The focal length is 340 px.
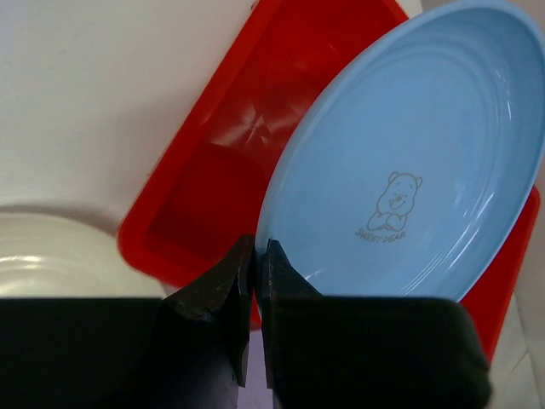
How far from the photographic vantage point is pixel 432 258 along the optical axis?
0.209 meters

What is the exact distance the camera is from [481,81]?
158 millimetres

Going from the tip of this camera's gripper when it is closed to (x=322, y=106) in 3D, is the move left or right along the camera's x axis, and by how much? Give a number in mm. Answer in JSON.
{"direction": "right", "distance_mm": 24}

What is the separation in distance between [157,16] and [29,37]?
9.0cm

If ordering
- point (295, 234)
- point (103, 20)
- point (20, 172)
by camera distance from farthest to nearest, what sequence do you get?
point (103, 20), point (20, 172), point (295, 234)

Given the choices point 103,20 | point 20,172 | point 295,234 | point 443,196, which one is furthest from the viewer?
point 103,20

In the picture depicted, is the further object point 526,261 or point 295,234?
point 526,261

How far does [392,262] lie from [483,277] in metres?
0.321

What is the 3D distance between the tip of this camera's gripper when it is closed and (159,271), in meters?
0.081

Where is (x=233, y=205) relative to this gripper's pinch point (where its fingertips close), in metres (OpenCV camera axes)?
(-0.029, -0.018, 0.152)

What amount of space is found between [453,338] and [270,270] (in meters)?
0.073

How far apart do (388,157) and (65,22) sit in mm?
238

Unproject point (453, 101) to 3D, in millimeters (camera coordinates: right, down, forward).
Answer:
(87, -51, 159)

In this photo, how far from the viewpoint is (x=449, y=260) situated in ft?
0.687

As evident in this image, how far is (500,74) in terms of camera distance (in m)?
0.157

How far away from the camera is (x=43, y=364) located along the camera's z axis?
0.030 metres

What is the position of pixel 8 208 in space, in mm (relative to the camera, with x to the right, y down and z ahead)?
(-175, 0, 219)

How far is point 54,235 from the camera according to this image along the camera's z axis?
232 mm

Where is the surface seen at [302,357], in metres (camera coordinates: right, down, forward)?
(0.003, 0.014, 0.030)

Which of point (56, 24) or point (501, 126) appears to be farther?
point (56, 24)

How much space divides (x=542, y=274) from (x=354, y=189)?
0.527 m

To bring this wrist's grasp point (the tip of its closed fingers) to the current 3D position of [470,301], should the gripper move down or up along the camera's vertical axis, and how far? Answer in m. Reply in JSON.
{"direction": "down", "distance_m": 0.106}

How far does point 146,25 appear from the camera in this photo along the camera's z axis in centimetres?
25.9

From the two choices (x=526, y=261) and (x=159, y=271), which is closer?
(x=159, y=271)

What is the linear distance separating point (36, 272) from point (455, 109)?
10.84 inches

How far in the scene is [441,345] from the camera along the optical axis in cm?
3.1

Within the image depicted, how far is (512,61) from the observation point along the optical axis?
152mm
